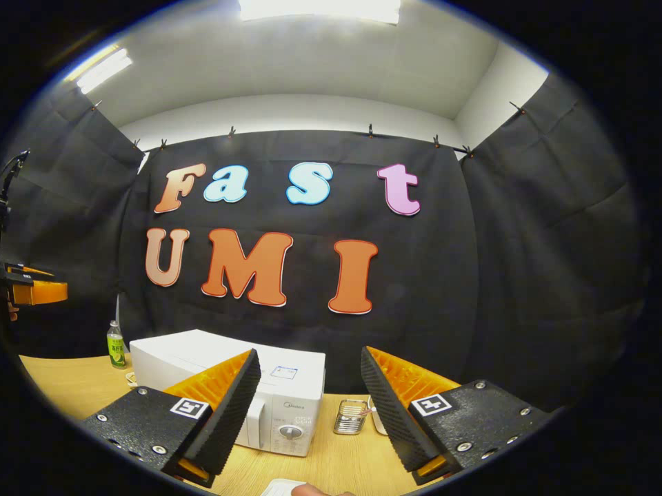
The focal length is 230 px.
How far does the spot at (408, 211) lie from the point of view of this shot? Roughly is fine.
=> 83 cm.
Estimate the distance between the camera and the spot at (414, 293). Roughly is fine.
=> 75 cm.
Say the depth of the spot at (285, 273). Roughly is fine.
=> 75 cm.
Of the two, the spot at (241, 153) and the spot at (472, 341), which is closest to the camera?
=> The spot at (472, 341).
